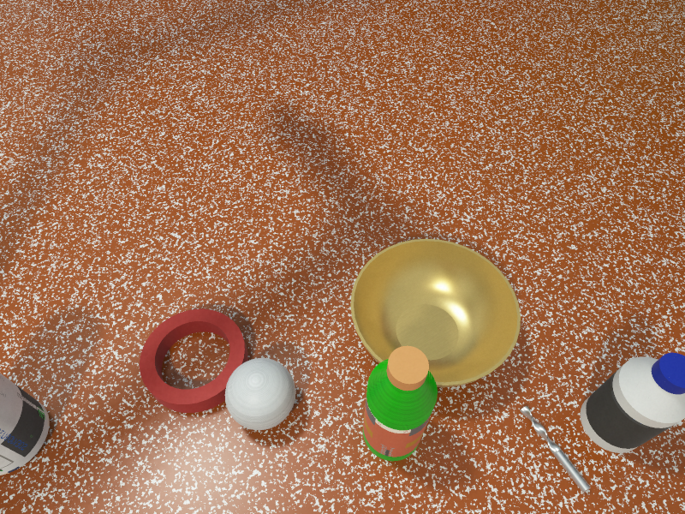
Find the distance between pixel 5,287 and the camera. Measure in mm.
Roughly 595 mm.

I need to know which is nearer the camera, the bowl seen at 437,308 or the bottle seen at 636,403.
The bottle, by the look of it.

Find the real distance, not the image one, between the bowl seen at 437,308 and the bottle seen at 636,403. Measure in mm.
Just about 215 mm.

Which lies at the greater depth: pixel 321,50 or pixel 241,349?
Pixel 321,50 is more distant.

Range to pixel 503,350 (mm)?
I'd say 496 mm.

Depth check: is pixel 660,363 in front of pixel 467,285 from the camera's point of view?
Yes.

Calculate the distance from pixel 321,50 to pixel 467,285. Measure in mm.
Looks like 535 mm.

